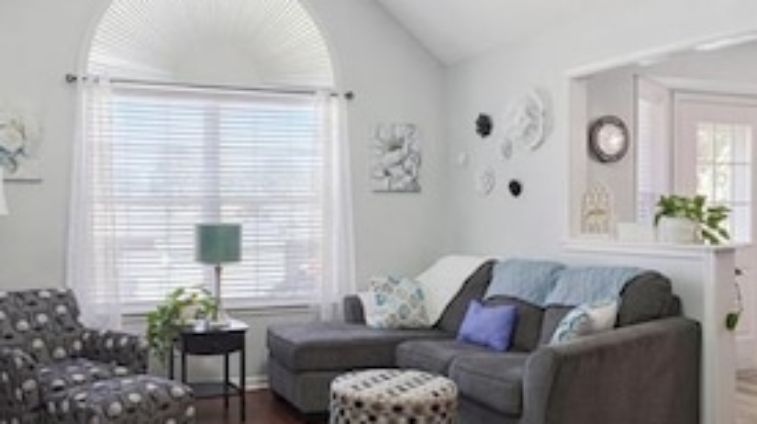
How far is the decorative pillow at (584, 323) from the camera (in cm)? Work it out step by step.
Endpoints: (553, 331), (617, 312)
Real size ~ 32.2 cm
Size in the image = sqrt((617 - 553)**2 + (331 - 312)**2) = 67 px
Focal length ~ 740 px
Depth = focal length * real size / size in the image = 740 * 32.2 / 67 = 355.6 cm
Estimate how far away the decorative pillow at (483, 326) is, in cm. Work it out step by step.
Endpoints: (458, 326), (515, 326)
Real size ~ 31.8 cm
Size in the image = 515 - 458 = 57 px
Depth = focal length * real size / size in the image = 740 * 31.8 / 57 = 412.8 cm
